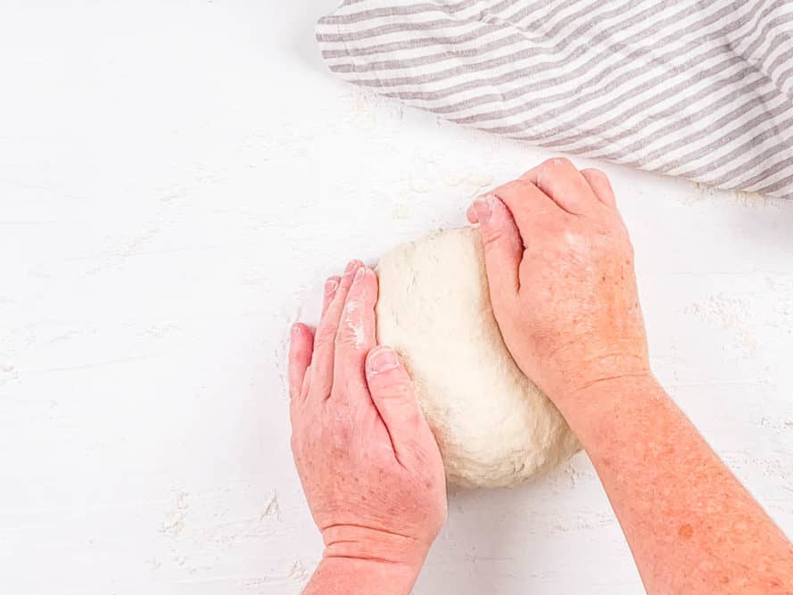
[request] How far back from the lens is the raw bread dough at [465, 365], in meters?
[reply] 0.737 meters
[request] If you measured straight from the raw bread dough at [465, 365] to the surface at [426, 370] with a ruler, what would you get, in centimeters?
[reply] 2.3 centimeters
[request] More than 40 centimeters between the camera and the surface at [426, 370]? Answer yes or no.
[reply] yes
